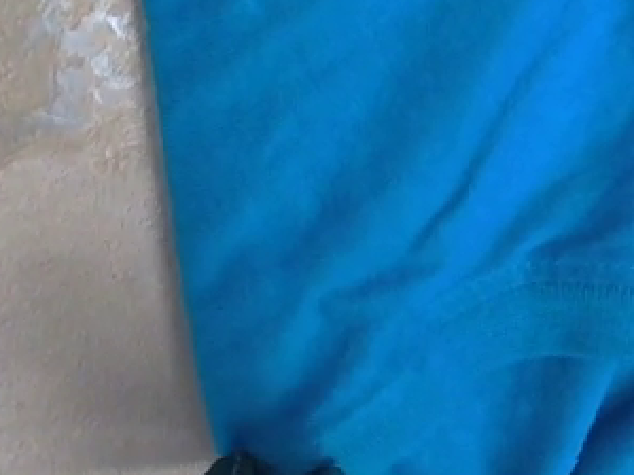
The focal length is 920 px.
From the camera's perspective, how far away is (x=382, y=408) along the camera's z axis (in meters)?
0.156

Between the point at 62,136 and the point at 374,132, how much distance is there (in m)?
0.043

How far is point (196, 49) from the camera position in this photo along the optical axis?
120 millimetres

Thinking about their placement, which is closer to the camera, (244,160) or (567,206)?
(244,160)

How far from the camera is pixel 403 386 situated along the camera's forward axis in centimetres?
15.6

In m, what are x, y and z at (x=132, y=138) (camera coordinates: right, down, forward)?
(-0.024, -0.013, 0.123)

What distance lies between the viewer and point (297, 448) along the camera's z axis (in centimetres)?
15.4

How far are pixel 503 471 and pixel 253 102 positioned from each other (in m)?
0.087

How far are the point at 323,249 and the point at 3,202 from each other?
4.6cm

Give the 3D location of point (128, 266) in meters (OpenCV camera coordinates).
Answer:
(-0.027, 0.004, 0.132)

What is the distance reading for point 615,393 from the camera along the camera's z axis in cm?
16.9

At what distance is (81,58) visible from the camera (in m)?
0.116

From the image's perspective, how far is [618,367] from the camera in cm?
16.2

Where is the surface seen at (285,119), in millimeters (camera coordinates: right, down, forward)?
(-4, -16, 128)

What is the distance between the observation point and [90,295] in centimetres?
13.2

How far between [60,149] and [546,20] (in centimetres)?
7.1

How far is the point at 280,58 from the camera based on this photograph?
0.125m

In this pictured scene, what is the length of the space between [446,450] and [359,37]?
0.078 metres

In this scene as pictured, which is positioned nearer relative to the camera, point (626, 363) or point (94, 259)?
point (94, 259)
